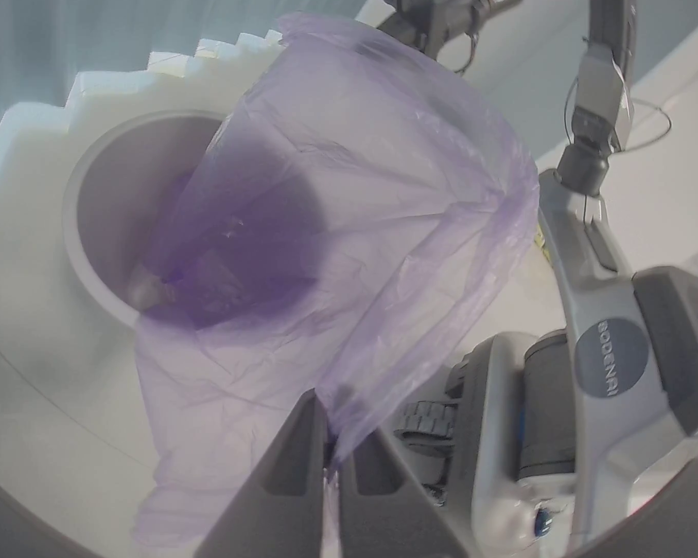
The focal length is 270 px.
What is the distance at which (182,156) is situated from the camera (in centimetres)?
21.1

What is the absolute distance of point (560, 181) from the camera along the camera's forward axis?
361 mm

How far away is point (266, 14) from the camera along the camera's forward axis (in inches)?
23.93

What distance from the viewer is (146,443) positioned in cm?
25.6

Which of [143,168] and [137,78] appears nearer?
[143,168]

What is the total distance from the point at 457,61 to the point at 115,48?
189.2cm

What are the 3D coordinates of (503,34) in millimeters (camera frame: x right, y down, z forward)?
(1033, -1503, 1139)

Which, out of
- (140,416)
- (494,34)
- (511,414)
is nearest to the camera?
(140,416)

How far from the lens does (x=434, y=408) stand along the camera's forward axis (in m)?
0.429

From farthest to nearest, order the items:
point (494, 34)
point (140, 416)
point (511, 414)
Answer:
point (494, 34) > point (511, 414) > point (140, 416)

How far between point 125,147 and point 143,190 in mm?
56

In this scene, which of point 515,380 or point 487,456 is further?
point 515,380

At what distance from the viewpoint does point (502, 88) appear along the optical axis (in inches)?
55.13

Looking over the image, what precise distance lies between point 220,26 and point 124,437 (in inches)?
38.40

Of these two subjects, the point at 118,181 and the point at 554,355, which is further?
the point at 554,355

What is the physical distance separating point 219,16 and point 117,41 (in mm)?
345

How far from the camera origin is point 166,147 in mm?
190

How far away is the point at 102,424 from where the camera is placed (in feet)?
0.752

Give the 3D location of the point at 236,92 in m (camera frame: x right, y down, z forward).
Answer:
(-0.311, -0.520, 0.595)

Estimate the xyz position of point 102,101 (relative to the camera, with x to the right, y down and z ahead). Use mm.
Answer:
(-531, -376, 349)

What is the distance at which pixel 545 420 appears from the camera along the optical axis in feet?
0.856

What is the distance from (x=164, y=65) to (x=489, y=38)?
6.083 feet

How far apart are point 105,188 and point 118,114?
433 mm
